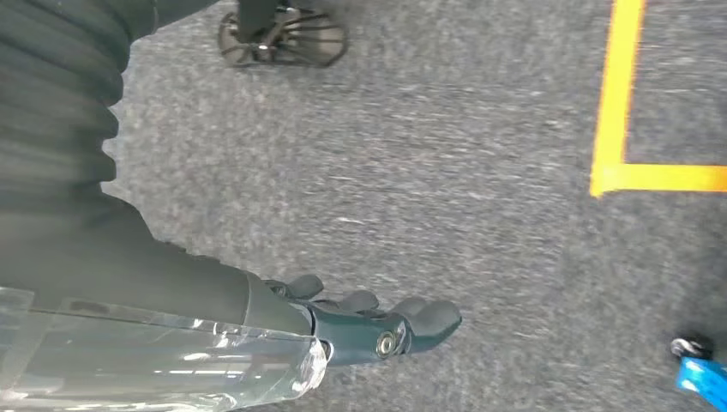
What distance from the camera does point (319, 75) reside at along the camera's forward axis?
527 millimetres

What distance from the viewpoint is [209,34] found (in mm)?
552

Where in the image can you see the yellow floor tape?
[619,95]
